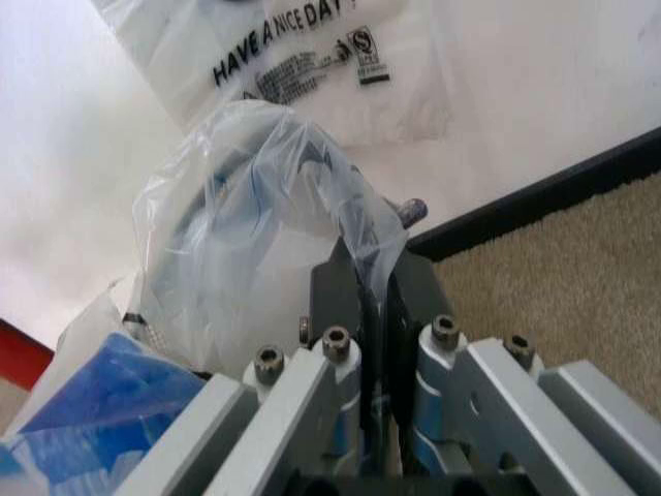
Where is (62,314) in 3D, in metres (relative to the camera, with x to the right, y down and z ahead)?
(-0.536, 0.099, 0.677)

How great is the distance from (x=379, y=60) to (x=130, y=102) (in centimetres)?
30.8

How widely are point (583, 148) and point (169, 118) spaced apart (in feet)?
1.683

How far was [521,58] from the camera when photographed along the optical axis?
0.353m

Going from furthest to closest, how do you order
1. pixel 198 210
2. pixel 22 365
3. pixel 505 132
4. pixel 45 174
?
pixel 22 365 > pixel 45 174 > pixel 505 132 > pixel 198 210

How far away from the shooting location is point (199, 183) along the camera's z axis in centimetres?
17.0

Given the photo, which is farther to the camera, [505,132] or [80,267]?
[80,267]

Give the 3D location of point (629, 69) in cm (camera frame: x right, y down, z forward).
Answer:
(32.5, -14.4, 35.3)

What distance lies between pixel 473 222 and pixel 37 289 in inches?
30.86

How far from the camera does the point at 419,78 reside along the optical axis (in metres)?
0.280

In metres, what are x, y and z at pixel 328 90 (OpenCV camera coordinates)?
(0.003, -0.129, 0.363)

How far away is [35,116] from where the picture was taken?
1.404ft

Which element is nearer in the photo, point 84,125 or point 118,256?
point 84,125

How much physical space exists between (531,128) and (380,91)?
21.1 cm

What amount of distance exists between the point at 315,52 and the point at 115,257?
45.0cm

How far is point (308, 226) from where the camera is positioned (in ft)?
0.480

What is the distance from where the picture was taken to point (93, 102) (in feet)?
1.352

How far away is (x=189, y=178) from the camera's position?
0.571 feet

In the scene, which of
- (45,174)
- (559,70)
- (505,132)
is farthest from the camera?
(45,174)

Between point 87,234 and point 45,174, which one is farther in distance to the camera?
point 87,234

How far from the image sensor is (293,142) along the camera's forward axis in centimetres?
14.2

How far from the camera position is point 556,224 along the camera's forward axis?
17.60 inches

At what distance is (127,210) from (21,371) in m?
0.538
